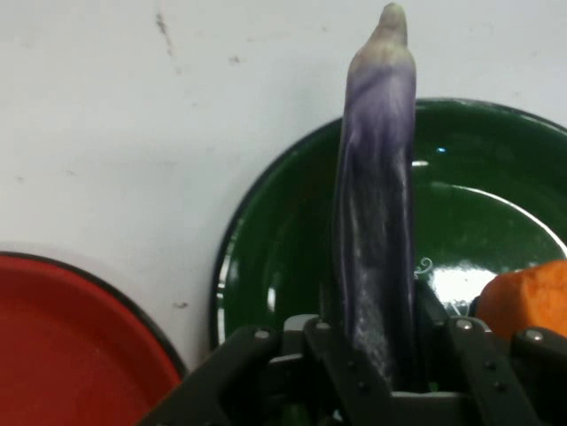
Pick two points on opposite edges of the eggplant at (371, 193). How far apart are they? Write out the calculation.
Real span ≈ 2.3 cm
Edges: (338, 193), (410, 194)
Span in pixels = sqrt((410 - 338)^2 + (194 - 193)^2) = 72 px
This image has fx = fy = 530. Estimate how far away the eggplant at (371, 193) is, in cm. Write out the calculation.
Distance from the camera = focal length * real span / span in pixels = 530 * 2.3 / 72 = 16.9 cm
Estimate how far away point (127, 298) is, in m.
0.251
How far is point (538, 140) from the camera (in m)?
0.277
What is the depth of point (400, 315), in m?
0.161
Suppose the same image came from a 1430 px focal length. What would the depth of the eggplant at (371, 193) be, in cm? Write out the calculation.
Distance from the camera = focal length * real span / span in pixels = 1430 * 2.3 / 72 = 45.7 cm
